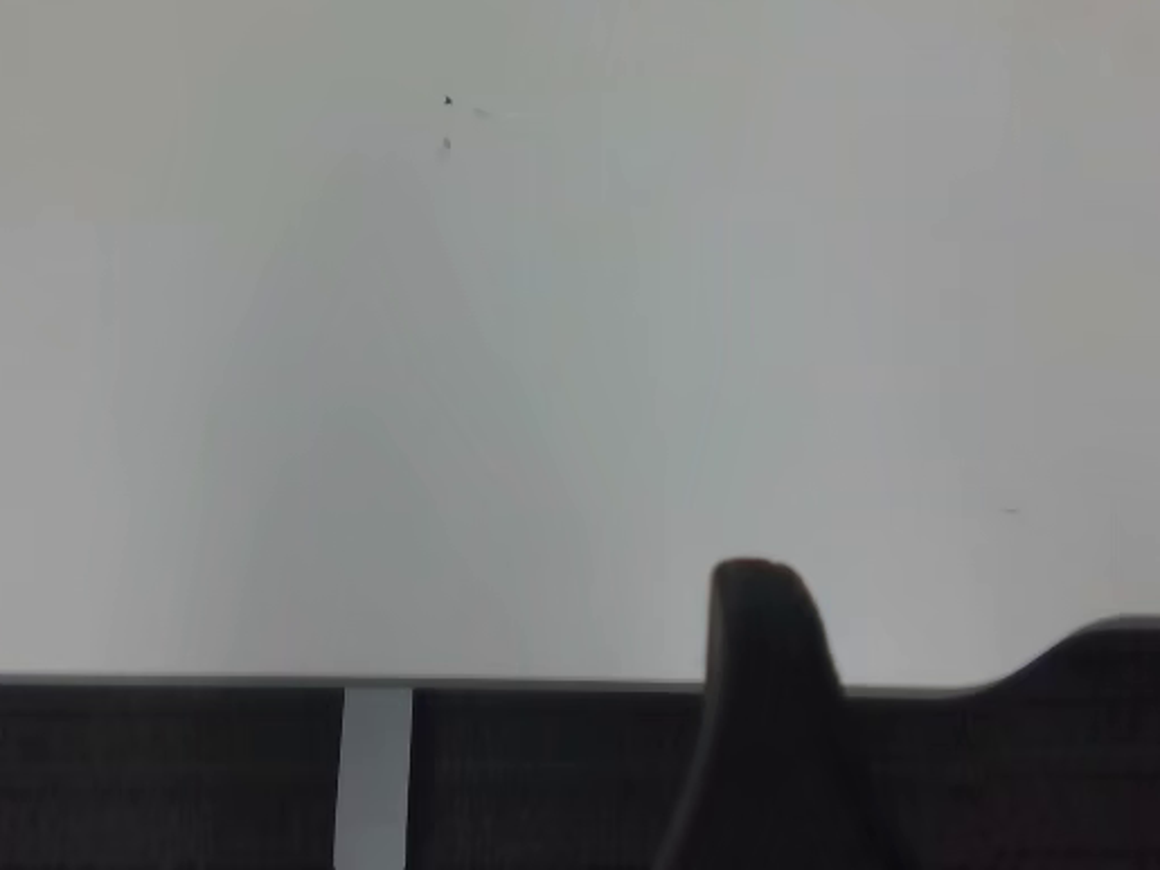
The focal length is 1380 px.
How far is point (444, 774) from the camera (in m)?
1.221
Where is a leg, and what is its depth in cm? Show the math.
Location: (377, 780)
Edge pixels: (338, 777), (408, 780)
Apparent size = √((408 - 338)² + (780 - 777)²) = 70 px
True size ≈ 6.1 cm
Distance from the camera = focal length × true size / apparent size = 1380 × 6.1 / 70 = 120.3 cm
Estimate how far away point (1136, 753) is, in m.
1.221
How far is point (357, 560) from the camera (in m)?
0.486
